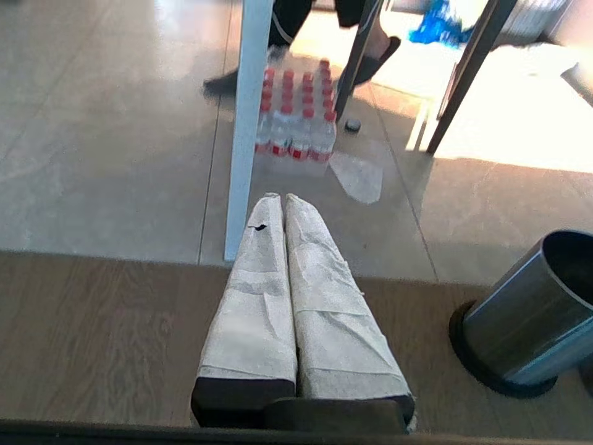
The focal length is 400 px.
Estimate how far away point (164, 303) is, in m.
0.91
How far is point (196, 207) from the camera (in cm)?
111.1
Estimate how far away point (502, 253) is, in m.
1.10
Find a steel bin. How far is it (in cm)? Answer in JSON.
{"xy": [546, 308], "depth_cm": 68.4}
